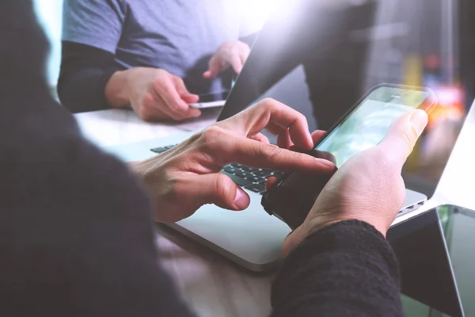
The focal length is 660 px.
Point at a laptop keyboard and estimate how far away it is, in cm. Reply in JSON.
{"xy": [241, 173], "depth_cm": 76.2}
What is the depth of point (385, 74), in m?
0.855
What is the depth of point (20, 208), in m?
0.374
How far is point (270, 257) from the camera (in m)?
0.585
